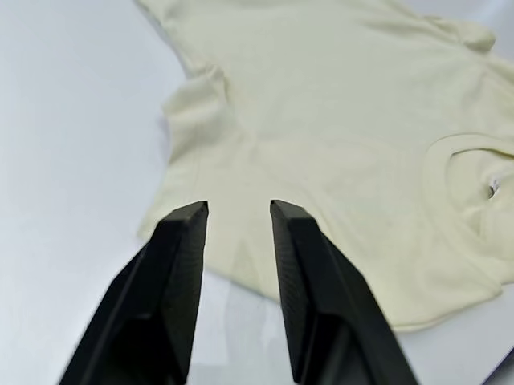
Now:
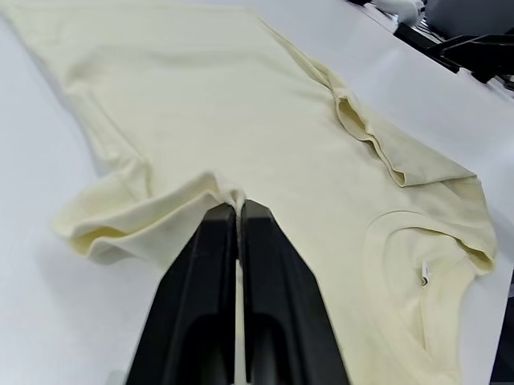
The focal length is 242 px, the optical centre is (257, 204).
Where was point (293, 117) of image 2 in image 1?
[363, 56]
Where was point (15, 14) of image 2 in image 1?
out of view
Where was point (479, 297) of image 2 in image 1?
out of view
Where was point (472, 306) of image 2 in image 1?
out of view
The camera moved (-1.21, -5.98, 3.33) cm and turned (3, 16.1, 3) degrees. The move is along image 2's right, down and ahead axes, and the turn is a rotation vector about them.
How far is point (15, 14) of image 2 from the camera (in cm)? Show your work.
In image 1: out of view, so can't triangulate
Depth ≈ 22.8 cm
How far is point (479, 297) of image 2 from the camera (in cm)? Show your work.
In image 1: out of view, so can't triangulate
Depth ≈ 20.8 cm
